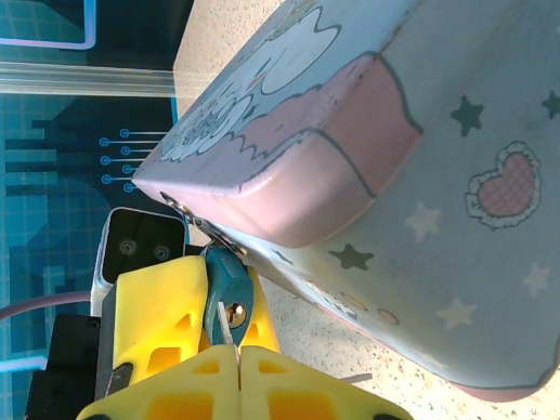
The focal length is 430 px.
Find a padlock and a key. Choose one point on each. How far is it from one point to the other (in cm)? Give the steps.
Padlock: at (225, 291), depth ~ 12.2 cm
Key: at (233, 317), depth ~ 12.5 cm
Gap in the image plane ~ 0.9 cm
Depth gap = 12.5 - 12.2 = 0.3 cm
Distance = sqrt(gap in the image plane**2 + depth gap**2) = sqrt(0.9**2 + 0.3**2) = 0.9 cm
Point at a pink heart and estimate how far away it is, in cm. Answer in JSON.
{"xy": [506, 187], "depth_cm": 7.3}
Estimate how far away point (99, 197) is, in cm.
77.8
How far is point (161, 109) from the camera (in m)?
0.855
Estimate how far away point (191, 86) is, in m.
0.668
